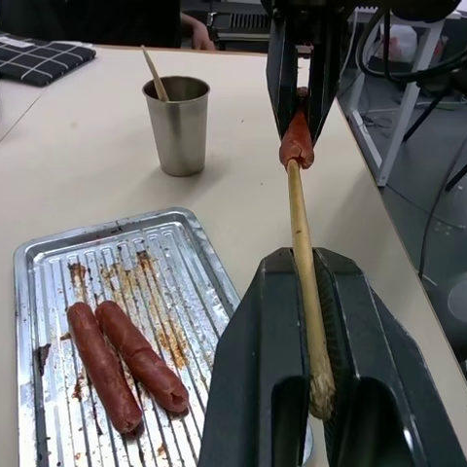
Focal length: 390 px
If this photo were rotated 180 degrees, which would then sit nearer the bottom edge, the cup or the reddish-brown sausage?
The cup

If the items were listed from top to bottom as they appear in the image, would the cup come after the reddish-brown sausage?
No

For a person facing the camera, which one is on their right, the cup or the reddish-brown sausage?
The reddish-brown sausage

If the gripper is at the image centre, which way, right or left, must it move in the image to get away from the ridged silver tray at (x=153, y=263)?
Right

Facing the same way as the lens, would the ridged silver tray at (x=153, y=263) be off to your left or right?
Left

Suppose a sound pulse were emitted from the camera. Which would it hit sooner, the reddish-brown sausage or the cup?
The reddish-brown sausage

